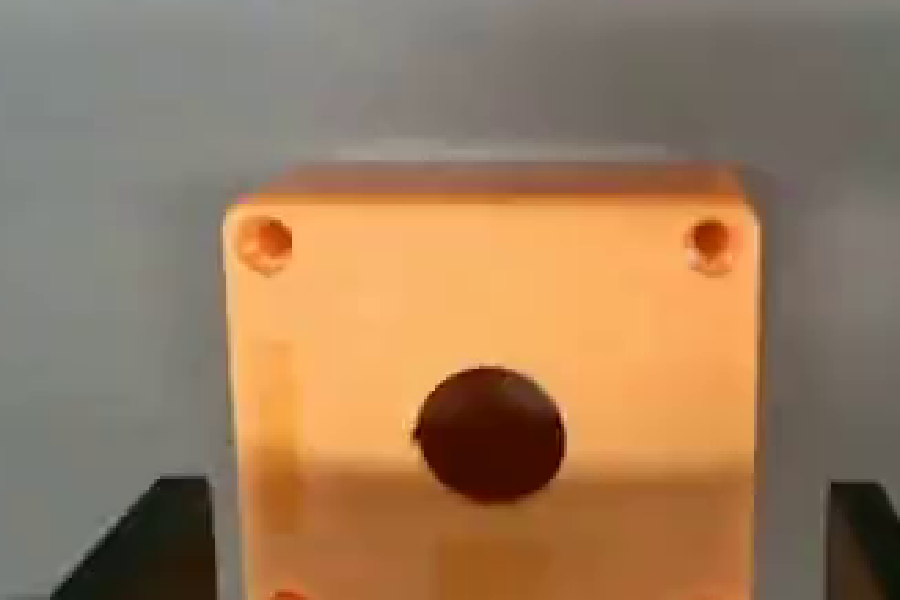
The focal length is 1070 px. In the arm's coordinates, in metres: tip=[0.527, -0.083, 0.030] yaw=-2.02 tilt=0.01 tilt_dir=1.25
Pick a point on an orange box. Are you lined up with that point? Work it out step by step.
Orange box: at (496, 359)
Where the gripper would land: (526, 497)
Offset right in the picture ≈ -0.004 m
Offset up in the picture ≈ 0.022 m
Picture right, in the arm's axes = (cos(yaw), sin(yaw)) = (cos(-2.02), sin(-2.02)) = (-0.434, -0.901)
Picture up, in the arm's axes = (-sin(yaw), cos(yaw)) = (0.901, -0.434)
Move = offset right * picture right + offset up * picture up = -0.004 * (-0.434, -0.901) + 0.022 * (0.901, -0.434) = (0.022, -0.006) m
New position = tip + move = (0.527, -0.083) + (0.022, -0.006) = (0.549, -0.089) m
Length of the move = sqrt(0.022^2 + (-0.006)^2) = 0.023 m
Lined up (within 0.02 m)? 0.023 >= 0.02, so no
